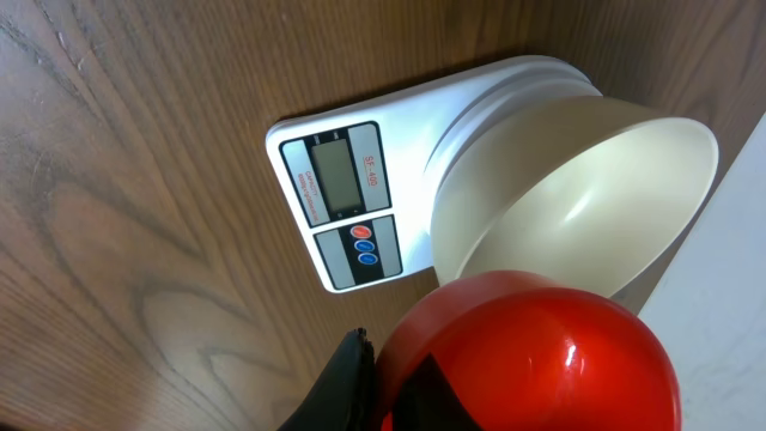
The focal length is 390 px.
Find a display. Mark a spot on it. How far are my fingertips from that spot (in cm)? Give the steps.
Where the fingertips would meet: pixel (382, 353), depth ≈ 9.5 cm
Display: pixel (330, 153), depth ≈ 21.8 cm
Ahead = object depth - fingertip depth = 21.8 - 9.5 = 12.3 cm
Right of the fingertips ≈ -3.0 cm
Down from the fingertips ≈ -6.9 cm
Total distance = √(ahead² + right² + down²) = √(12.3² + (-3.0)² + (-6.9)²) = 14.4 cm
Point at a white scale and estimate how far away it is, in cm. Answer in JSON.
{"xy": [363, 156], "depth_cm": 22.4}
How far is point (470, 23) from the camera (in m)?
0.214
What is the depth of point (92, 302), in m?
0.247
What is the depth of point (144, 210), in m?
0.219
